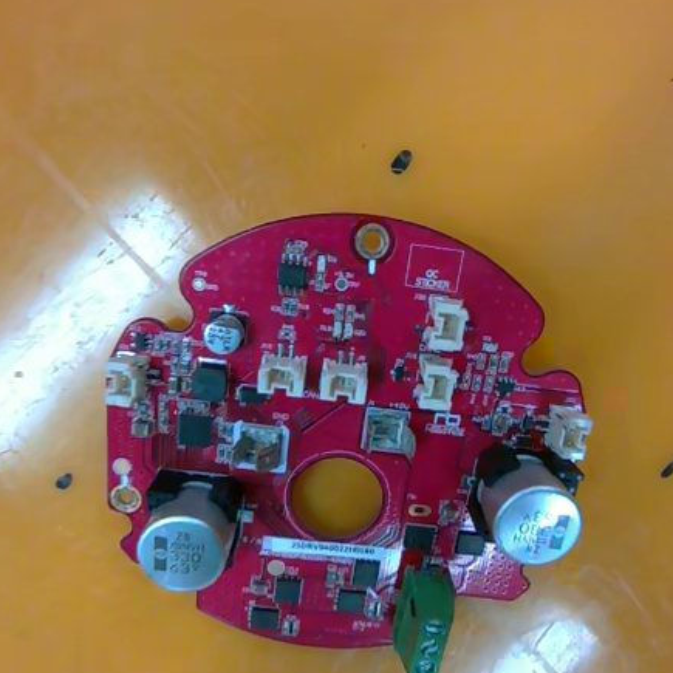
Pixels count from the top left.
### Please check if the silver cylinder at pixel 189,540's width goes beyond 2.9 cm. Write 1 for yes and 0 for no.
0

### What's the distance from my viewpoint to the silver cylinder at pixel 189,540? A rough figure will do.
Maybe 11 cm.

